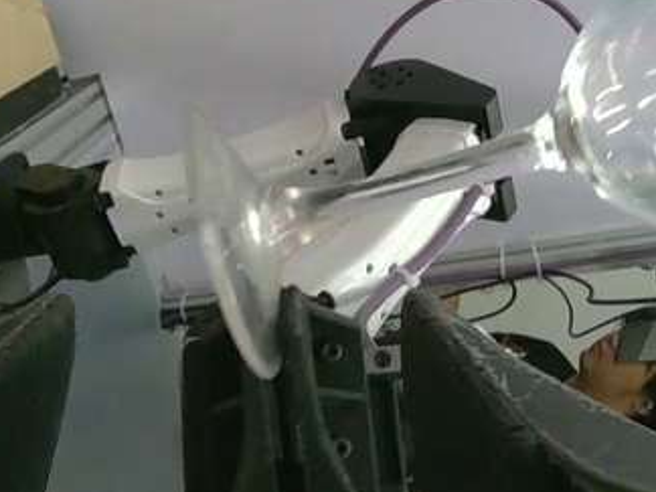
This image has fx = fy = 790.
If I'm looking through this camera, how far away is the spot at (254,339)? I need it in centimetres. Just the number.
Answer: 18.1
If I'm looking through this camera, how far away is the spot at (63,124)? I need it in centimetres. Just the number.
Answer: 81.5
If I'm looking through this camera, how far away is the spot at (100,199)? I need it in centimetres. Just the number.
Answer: 58.5
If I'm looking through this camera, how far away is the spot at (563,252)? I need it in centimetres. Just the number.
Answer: 85.4
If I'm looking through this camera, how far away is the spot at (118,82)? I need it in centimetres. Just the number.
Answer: 88.6
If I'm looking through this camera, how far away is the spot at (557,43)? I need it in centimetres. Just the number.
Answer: 78.6
